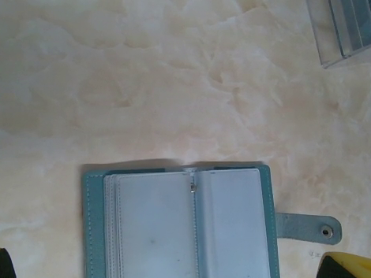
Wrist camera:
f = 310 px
<question>Is the card holder at 182,249 further left than the gripper is? Answer in JSON.</question>
<answer>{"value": false}</answer>
<question>So how far away from us is the card holder at 182,249 in this picture in metres? Answer in JSON.</question>
<answer>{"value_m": 0.208}</answer>
